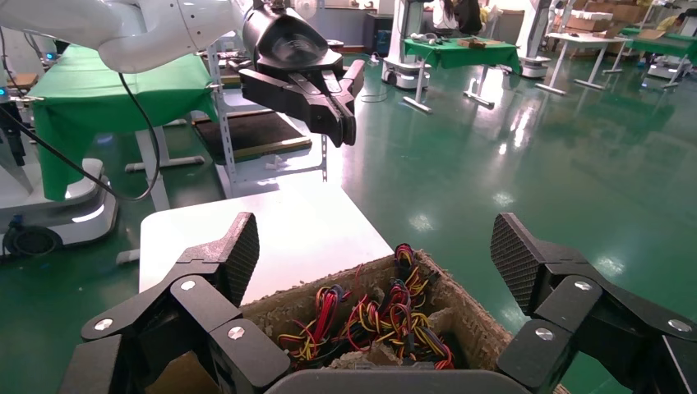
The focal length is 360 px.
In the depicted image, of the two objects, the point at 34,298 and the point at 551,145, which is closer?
the point at 34,298

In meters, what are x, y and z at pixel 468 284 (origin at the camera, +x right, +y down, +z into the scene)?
(0.591, 0.426, 1.821)

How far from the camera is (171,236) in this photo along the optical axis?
0.930 metres

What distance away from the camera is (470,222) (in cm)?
227.2

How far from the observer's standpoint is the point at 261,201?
42.96 inches

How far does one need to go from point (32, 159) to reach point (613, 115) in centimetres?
536.4

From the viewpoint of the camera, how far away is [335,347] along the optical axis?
17.14 inches

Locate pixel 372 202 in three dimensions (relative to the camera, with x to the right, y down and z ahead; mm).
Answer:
(140, 10, 2408)

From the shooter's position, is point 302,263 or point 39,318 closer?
point 302,263

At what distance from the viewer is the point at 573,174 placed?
2950mm

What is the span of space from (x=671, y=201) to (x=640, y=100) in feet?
10.199

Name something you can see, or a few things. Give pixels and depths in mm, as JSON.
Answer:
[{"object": "bundles", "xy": [374, 316], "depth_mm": 422}]

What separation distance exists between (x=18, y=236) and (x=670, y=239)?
11.867ft

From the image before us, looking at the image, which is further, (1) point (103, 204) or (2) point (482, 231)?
(2) point (482, 231)

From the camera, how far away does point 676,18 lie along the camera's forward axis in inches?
243.81

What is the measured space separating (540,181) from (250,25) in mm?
2884

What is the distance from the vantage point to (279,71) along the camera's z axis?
30.9 cm

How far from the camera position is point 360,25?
6.108 meters
